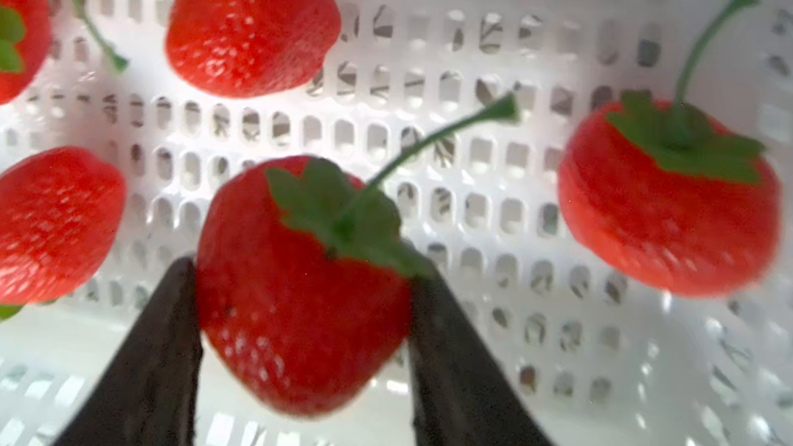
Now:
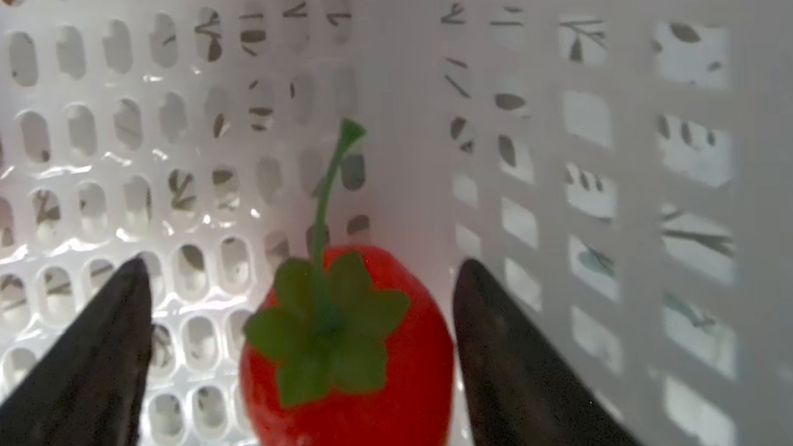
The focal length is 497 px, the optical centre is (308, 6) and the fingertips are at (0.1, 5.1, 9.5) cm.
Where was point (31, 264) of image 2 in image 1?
[366, 60]
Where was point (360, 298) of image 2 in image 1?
[703, 137]
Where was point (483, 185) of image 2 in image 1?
out of view
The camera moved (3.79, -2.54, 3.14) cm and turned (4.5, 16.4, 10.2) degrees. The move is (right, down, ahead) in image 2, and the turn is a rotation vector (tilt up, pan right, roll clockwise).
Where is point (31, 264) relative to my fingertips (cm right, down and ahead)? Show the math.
In image 1: (366, 60)
Lens distortion: small
With the camera's turn undone = (366, 60) rotated by (-4.5, -16.4, -10.2) degrees = (236, 102)
Disparity in x = 236 - 31 = 205 px
Pixels from centre = 236 - 308 = -72 px
Depth = (focal length · move right - pixels from centre · move ahead) / disparity = (497 · 3.79 - (-72) · 3.14) / 205 = (1883.63 - (-226.08)) / 205 = 2109.71 / 205 = 10.3 cm
Right of the camera ≈ -5.7 cm
Down from the camera ≈ 5.0 cm
From the fingertips = (right, down, depth) - fingertips = (-5.7, 5.0, 10.3) - (0.1, 5.1, 9.5) = (-5.8, -0.1, 0.8) cm
Between the fingers? no
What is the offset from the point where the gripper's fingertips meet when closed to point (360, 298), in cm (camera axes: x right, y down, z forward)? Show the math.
In image 1: (703, 137)
Lens distortion: small
With the camera's turn undone = (703, 137) rotated by (-4.5, -16.4, -10.2) degrees = (531, 104)
Disparity in y = 104 - 298 = -194 px
Pixels from centre = 104 - 6 = 98 px
Depth = (focal length · move down - pixels from centre · move ahead) / disparity = (497 · (-2.54) - 98 · 3.14) / (-194) = (-1262.38 - 307.72) / (-194) = -1570.1 / (-194) = 8.1 cm
Right of the camera ≈ 0.9 cm
Down from the camera ≈ 4.5 cm
From the fingertips = (right, down, depth) - fingertips = (0.9, 4.5, 8.1) - (0.1, 5.1, 9.5) = (0.8, -0.6, -1.4) cm
Between the fingers? maybe
